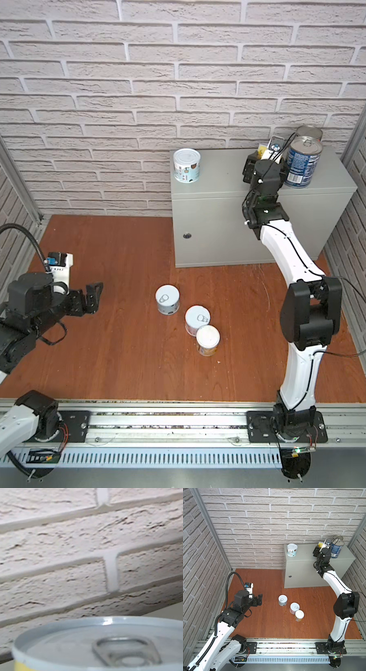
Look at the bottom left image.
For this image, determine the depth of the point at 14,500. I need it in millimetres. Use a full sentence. The z-distance from the camera to the point at 14,500 is 231 mm.
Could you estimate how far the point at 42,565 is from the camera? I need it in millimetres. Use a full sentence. The camera sees the point at 42,565 at a depth of 260 mm.
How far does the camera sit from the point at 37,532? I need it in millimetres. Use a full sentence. In camera coordinates, the point at 37,532 has a depth of 246 mm.
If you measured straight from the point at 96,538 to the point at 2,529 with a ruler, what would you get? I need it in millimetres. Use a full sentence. The point at 96,538 and the point at 2,529 are 91 mm apart.
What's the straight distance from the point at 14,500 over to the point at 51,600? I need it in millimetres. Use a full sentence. As the crow flies, the point at 14,500 to the point at 51,600 is 103 mm.
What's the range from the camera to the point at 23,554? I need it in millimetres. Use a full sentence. The distance between the lens and the point at 23,554 is 252 mm.
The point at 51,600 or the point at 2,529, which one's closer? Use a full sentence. Between the point at 2,529 and the point at 51,600, the lens is nearest to the point at 2,529.
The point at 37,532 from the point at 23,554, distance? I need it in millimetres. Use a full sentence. Going straight from the point at 37,532 to the point at 23,554 covers 25 mm.
